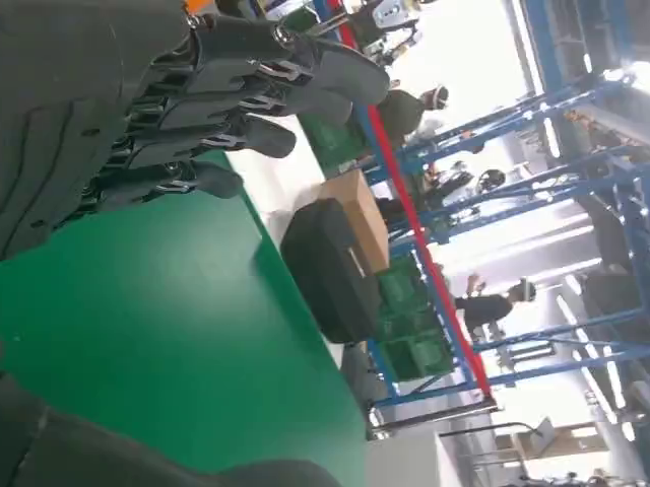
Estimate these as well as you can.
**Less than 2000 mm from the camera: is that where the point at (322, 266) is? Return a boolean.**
true

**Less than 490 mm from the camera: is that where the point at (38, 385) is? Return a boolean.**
true

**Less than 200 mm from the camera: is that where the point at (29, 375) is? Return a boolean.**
false

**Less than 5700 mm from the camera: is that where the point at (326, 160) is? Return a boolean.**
true

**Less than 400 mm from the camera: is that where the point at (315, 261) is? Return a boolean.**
false

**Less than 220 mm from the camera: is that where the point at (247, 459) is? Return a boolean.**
false

